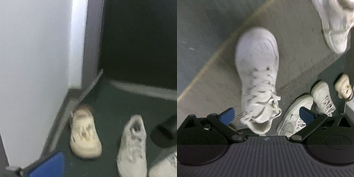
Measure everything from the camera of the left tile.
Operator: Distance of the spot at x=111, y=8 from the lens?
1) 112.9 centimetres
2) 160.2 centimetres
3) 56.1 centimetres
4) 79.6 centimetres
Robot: 1
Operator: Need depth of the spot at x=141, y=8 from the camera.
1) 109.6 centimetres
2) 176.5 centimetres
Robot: 1
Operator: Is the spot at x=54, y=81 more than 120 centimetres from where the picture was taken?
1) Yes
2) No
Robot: 2
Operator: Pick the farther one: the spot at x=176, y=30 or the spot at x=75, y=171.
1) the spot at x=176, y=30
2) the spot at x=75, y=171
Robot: 1
